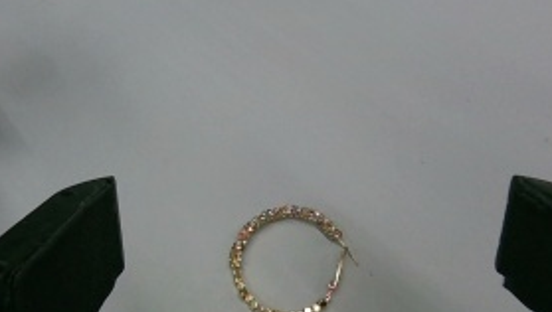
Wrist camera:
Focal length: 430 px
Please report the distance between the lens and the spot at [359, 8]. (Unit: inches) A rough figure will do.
It's roughly 9 inches from the lens.
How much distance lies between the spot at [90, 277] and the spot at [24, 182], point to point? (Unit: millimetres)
I'd say 147 millimetres.
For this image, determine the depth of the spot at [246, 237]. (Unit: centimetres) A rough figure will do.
It's about 17 centimetres away.
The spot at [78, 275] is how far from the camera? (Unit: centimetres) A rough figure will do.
The spot at [78, 275] sits about 7 centimetres away.
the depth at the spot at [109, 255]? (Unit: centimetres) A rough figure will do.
Looks like 9 centimetres.
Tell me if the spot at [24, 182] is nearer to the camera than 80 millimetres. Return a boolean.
False
